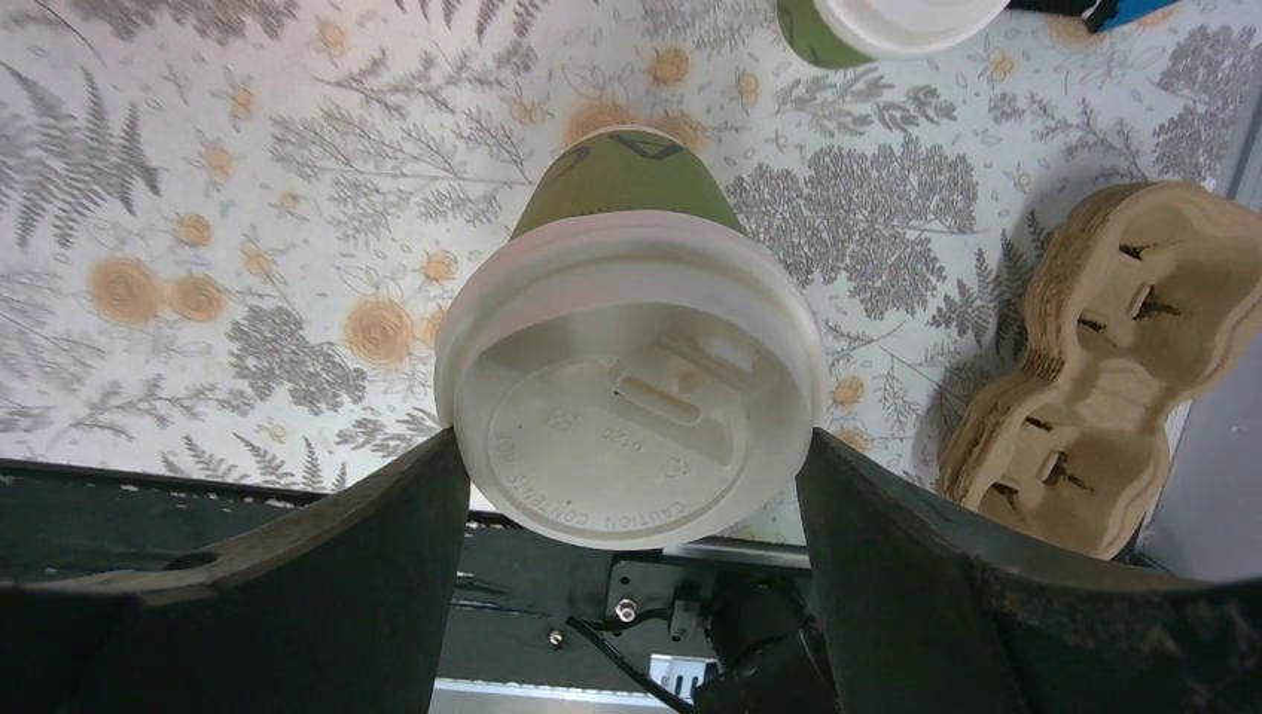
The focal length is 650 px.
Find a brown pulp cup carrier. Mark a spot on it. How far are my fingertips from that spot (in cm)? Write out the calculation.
Where the fingertips would meet: at (633, 443), depth ~ 14.9 cm
Brown pulp cup carrier: at (1142, 305), depth ~ 37.0 cm
Forward = object depth - fingertip depth = 37.0 - 14.9 = 22.1 cm
Right of the fingertips ~ 29.5 cm
Down from the fingertips ~ -5.3 cm
Straight-line distance = sqrt(forward**2 + right**2 + down**2) = sqrt(22.1**2 + 29.5**2 + (-5.3)**2) = 37.2 cm
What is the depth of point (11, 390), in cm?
38.3
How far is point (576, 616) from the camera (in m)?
0.432
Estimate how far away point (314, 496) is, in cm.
40.9
